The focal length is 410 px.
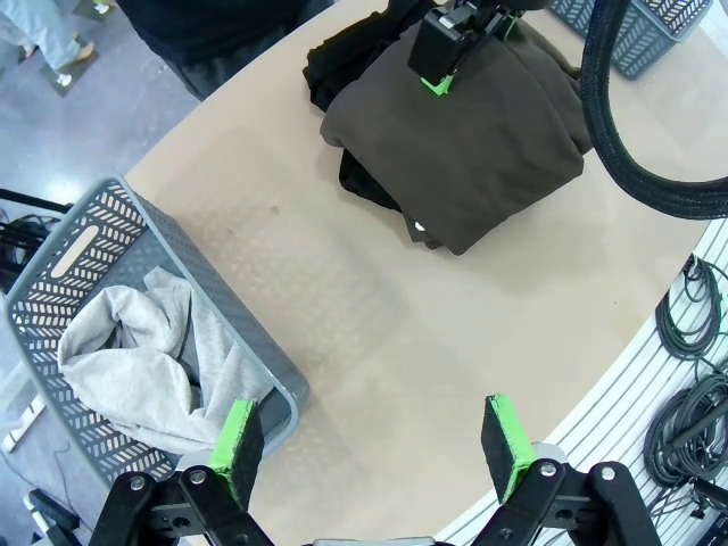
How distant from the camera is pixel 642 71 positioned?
435mm

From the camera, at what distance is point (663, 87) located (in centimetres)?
46.7

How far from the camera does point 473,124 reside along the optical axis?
33.1cm

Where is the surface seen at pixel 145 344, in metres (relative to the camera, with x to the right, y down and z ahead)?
(-0.227, 0.072, 0.384)

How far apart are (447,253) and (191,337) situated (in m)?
0.296

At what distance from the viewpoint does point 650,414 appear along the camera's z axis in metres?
0.550

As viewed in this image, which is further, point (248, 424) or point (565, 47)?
point (565, 47)

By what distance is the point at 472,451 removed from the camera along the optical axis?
1.388 ft

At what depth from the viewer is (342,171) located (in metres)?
0.422

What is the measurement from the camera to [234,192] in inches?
18.41

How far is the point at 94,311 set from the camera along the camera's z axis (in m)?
0.358

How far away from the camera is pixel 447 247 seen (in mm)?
414

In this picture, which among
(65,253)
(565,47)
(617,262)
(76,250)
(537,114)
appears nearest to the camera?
(537,114)

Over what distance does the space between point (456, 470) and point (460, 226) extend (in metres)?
0.269

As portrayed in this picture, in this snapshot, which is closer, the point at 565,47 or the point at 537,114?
the point at 537,114

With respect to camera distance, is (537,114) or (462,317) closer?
(537,114)

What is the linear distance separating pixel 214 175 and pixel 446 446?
0.418 meters

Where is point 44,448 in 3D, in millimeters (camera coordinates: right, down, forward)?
(-1380, 753, 1287)

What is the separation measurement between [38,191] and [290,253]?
1757 mm

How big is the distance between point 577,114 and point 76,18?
2.538 m

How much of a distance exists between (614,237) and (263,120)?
18.17 inches

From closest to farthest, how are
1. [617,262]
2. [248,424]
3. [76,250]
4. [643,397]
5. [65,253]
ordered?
[248,424], [65,253], [76,250], [617,262], [643,397]

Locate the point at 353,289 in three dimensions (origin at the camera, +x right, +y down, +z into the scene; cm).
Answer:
(-1.0, 1.5, 44.9)
